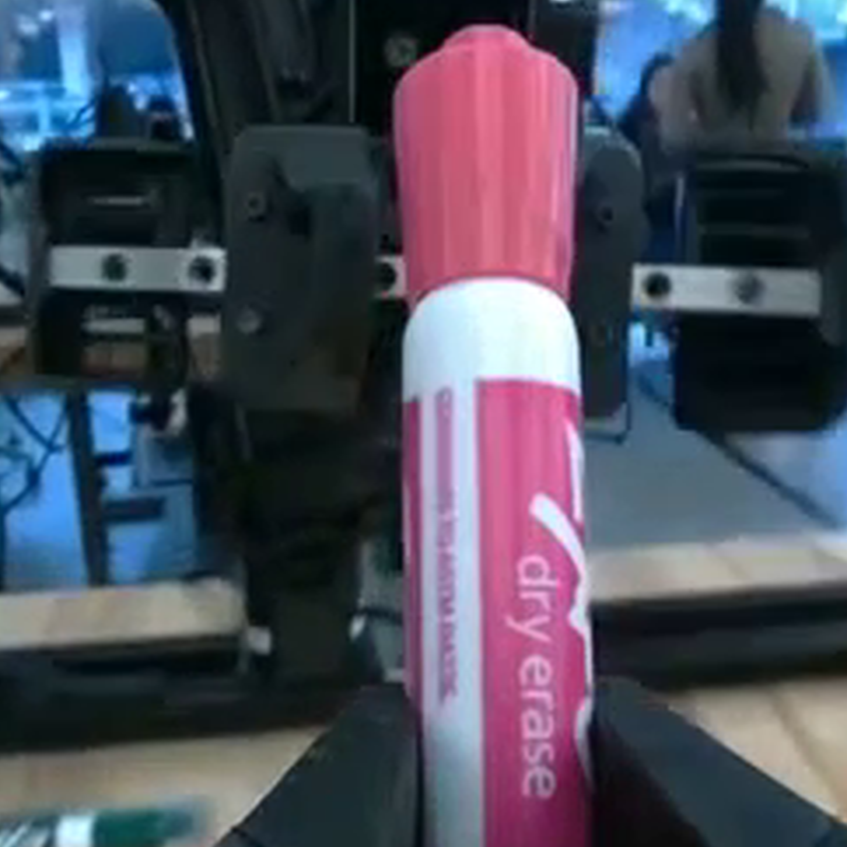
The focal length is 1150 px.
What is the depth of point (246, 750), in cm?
50.5
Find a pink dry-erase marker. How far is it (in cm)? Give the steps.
Location: (491, 593)
Edge pixels: (407, 608), (589, 604)
Size in pixels = √((589 - 407)² + (608 - 604)²) = 182 px
Real size ≈ 1.6 cm
Distance = focal length × real size / size in pixels = 1150 × 1.6 / 182 = 10.1 cm
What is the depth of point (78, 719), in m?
0.505
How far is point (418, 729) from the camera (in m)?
0.096
